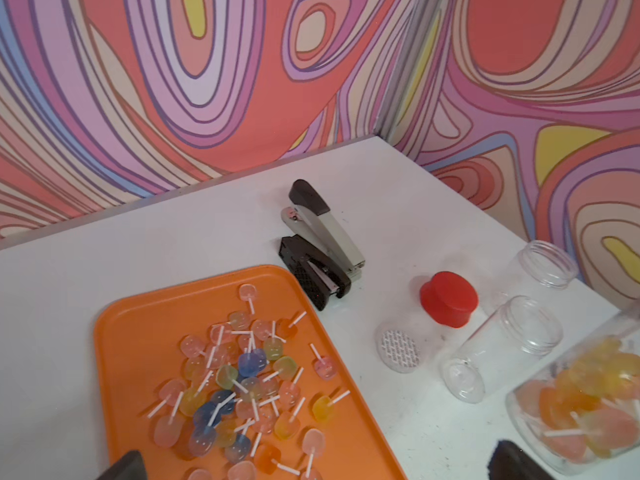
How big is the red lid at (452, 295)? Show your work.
Real size ≈ 7.1 cm
Edges: (431, 317), (467, 281)
Size in pixels = √((467 − 431)² + (317 − 281)²) = 51 px
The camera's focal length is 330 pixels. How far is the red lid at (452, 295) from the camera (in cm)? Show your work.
Depth = focal length × real size ÷ size in pixels = 330 × 7.1 ÷ 51 = 45.9 cm
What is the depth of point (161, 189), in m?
0.509
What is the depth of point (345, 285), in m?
0.411
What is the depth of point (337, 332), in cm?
39.6
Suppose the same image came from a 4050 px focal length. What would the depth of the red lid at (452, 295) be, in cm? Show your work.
Depth = focal length × real size ÷ size in pixels = 4050 × 7.1 ÷ 51 = 563.8 cm
